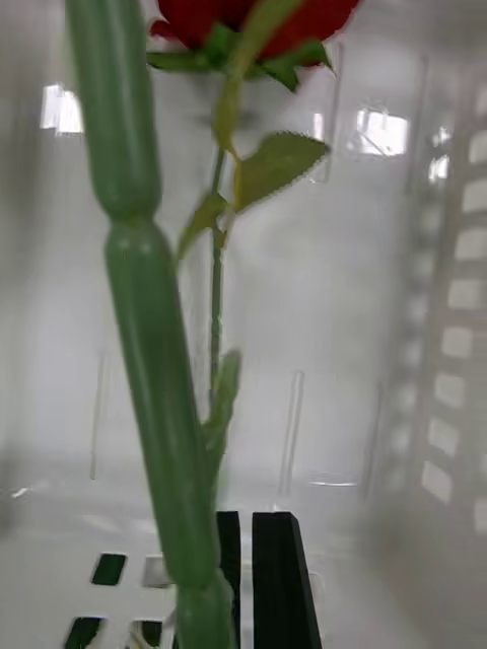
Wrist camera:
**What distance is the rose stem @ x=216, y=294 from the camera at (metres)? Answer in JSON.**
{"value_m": 0.216}

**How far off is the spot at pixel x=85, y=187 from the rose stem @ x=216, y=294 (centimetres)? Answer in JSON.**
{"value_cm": 9.0}

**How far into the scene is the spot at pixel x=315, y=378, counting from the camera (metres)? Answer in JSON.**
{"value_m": 0.226}

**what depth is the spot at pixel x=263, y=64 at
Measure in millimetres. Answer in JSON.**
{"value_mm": 192}

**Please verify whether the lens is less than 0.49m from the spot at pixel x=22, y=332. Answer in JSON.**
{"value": true}

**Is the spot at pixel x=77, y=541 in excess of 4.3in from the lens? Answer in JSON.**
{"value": true}

